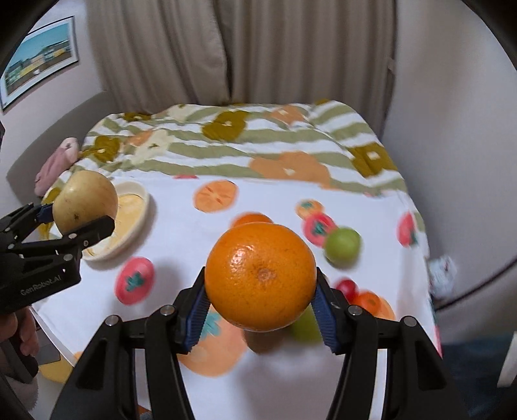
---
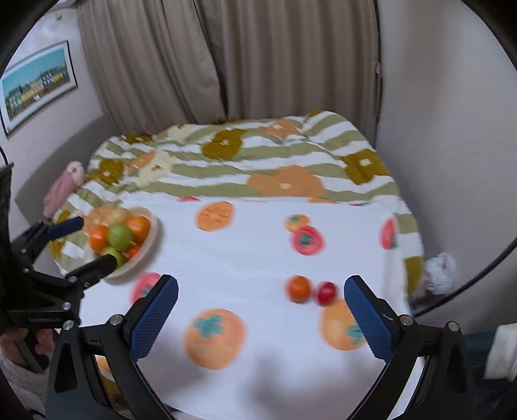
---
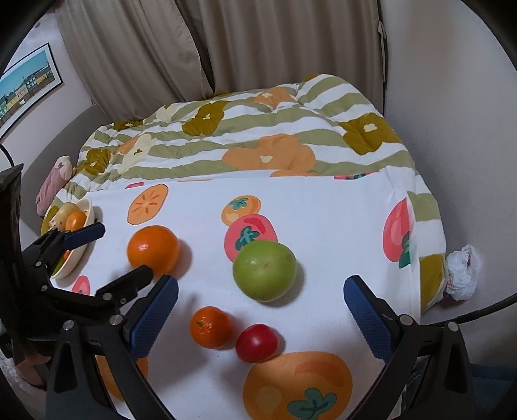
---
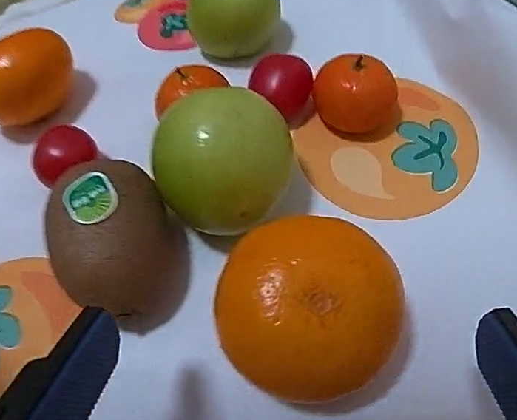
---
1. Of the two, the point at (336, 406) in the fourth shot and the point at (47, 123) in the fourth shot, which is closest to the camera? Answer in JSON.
{"result": "point at (336, 406) in the fourth shot"}
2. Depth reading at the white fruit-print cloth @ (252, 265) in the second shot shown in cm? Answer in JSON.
{"result_cm": 32.0}
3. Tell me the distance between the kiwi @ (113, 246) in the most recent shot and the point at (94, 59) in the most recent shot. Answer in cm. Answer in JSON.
{"result_cm": 16.7}
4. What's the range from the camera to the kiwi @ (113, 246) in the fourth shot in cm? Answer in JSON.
{"result_cm": 14.8}
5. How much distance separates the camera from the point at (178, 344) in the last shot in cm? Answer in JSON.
{"result_cm": 16.0}
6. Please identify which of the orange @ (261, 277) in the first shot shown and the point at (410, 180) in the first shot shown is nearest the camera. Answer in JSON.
{"result": "orange @ (261, 277) in the first shot shown"}
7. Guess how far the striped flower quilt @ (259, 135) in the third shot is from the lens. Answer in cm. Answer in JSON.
{"result_cm": 62.7}
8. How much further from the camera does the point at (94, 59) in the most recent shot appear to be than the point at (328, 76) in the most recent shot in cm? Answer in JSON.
{"result_cm": 6.6}
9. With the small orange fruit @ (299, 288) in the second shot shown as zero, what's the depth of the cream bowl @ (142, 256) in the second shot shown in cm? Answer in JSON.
{"result_cm": 6.2}
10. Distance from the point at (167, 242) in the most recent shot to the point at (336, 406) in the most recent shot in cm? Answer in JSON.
{"result_cm": 8.3}
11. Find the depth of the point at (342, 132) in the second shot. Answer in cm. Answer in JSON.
{"result_cm": 85.8}
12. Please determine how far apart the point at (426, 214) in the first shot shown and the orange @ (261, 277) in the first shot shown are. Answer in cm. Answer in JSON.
{"result_cm": 96.1}
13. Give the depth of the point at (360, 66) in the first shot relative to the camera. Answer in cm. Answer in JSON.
{"result_cm": 81.8}
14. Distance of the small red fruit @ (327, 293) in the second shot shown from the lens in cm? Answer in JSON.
{"result_cm": 25.0}
